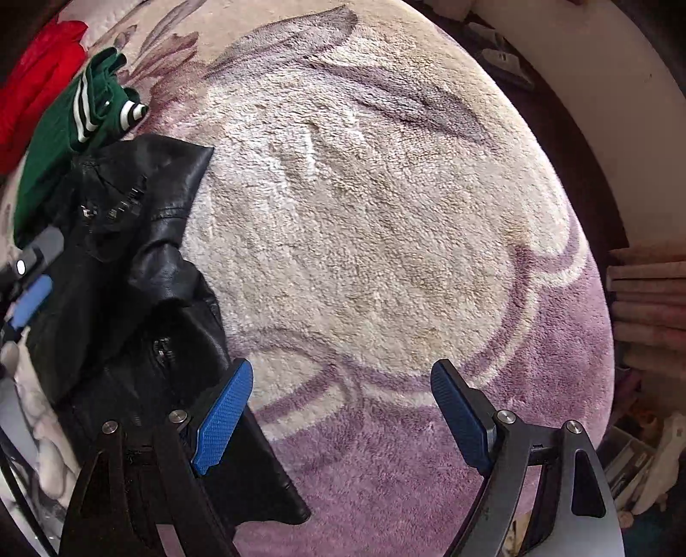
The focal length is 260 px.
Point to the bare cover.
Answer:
(386, 236)

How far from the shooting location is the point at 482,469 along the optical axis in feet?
0.194

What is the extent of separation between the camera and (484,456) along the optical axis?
61 mm

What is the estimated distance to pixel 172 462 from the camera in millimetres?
50

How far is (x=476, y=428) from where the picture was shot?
71 mm

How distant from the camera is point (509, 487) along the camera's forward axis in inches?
1.61

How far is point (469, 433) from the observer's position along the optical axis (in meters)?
0.075
